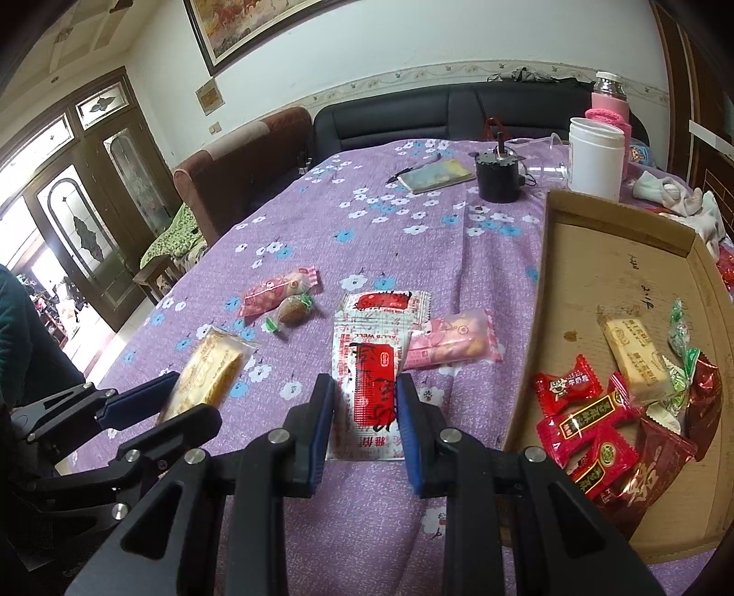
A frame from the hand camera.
Operator: How far away from the viewer does the cardboard tray at 596,256 sit? Roughly is fine. Use a full sentence.
Robot: Along the camera's viewing axis, the cardboard tray at 596,256 is 20 centimeters out.
Operator: Next, the distance between the cardboard tray at 596,256 and the red-and-white snack packet at 367,358. Roughly is fine. Use a full sentence.
Robot: The estimated distance from the red-and-white snack packet at 367,358 to the cardboard tray at 596,256 is 24 centimeters.
Operator: Less than 5.2 centimeters from the camera: is that where the red-and-white snack packet at 367,358 is?
Robot: nope
Operator: Can you tell if point 568,347 is closer to the camera than point 526,451?
Robot: nope
Operator: Find out if point 457,286 is farther than 10 centimeters from the camera
Robot: yep
Operator: How much distance separates the camera from point 527,429? Roughly is fine. Use a full sentence.
Robot: The image puts point 527,429 at a depth of 14 centimeters.
Operator: Along the viewing direction, how far away is point 324,118? Roughly is fine. Use a full sentence.
Robot: Seen from the camera, point 324,118 lies at a depth of 139 centimeters.
